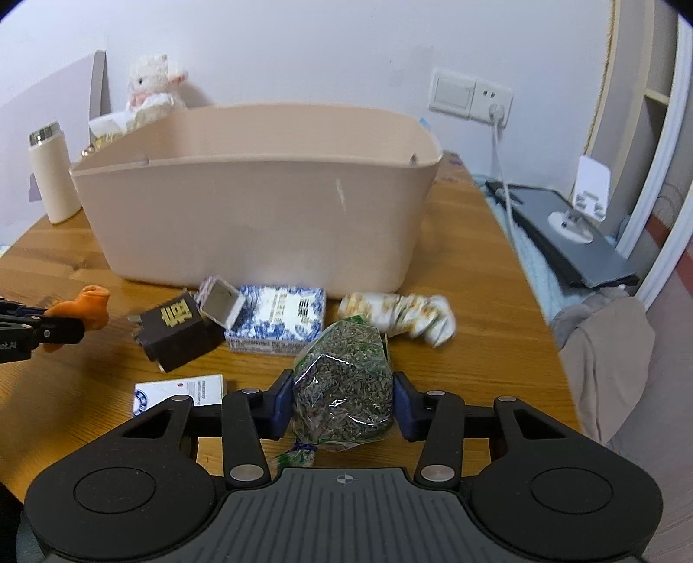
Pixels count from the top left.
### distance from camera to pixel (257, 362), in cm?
It's 21.2 cm away.

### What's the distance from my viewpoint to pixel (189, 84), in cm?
It's roughly 54.9 cm from the lens.

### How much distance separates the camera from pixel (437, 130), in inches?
Pixel (437, 130) sits about 23.4 in away.

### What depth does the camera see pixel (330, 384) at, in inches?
Maybe 5.0 in.

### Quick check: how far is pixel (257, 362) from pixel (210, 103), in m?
approx 0.664 m

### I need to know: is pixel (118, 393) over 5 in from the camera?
yep

